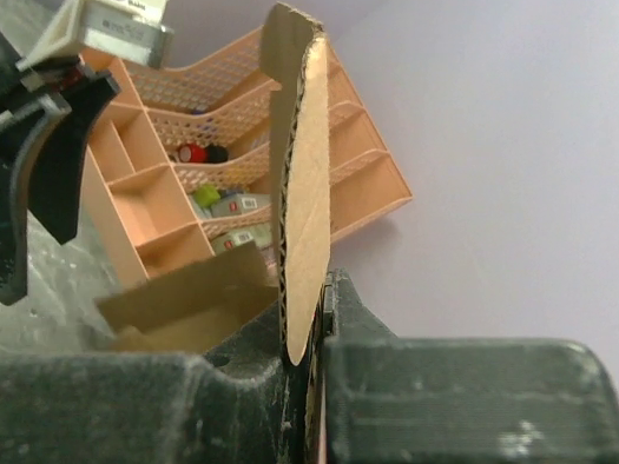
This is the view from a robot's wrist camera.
The actual distance between the spot at (106,83) and the spot at (271,346) is close to 29.2 centimeters.
From the lens, the spot at (575,398) is about 3.0 centimeters away.
From the viewpoint of this photo, the spot at (439,238) is 70.2 centimeters away.
In this image, the depth of the spot at (578,326) is roughly 56.4 centimeters.
The distance from the camera to the spot at (32,443) comes out to 3.2 centimeters.
The estimated depth of the spot at (473,99) from the camera is 71.0 centimeters.
Comparing the spot at (106,83) with the spot at (271,346), the object at greater depth is the spot at (106,83).
